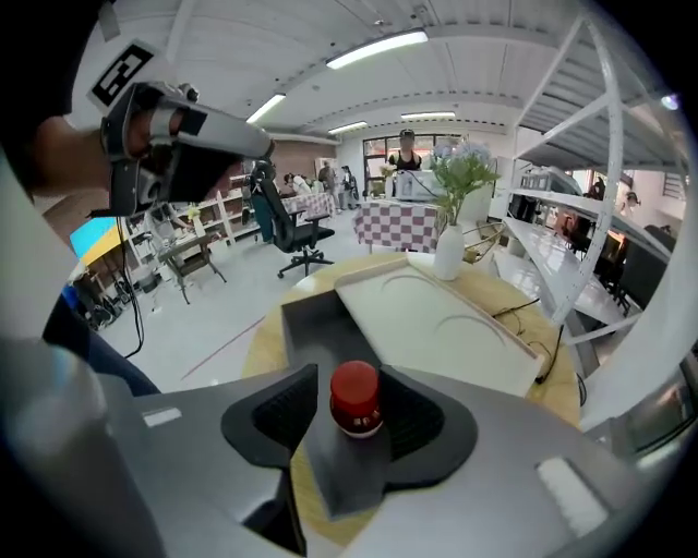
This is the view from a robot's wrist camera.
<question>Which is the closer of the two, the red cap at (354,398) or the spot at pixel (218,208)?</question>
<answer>The red cap at (354,398).</answer>
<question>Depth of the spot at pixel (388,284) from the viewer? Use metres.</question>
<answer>Roughly 0.24 metres.</answer>
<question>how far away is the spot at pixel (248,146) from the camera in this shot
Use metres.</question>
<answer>Roughly 0.10 metres.</answer>
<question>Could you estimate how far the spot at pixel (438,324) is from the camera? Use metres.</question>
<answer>Roughly 0.17 metres.</answer>
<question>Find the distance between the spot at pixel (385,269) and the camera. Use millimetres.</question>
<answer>Roughly 261 millimetres.</answer>
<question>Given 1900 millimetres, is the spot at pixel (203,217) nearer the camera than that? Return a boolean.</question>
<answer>False</answer>
